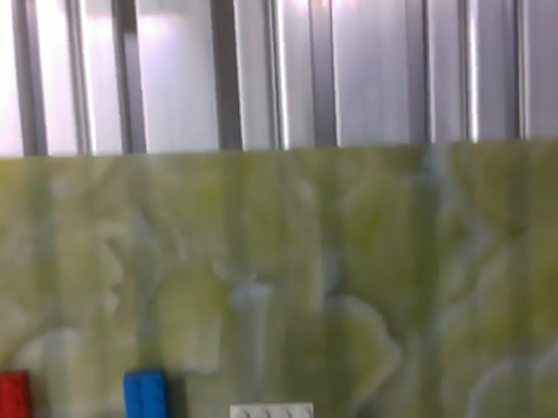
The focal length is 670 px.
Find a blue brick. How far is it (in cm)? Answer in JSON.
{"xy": [145, 384], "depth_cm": 27.8}
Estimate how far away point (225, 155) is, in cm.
28.1
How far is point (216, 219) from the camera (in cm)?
28.4
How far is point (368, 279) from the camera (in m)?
0.289
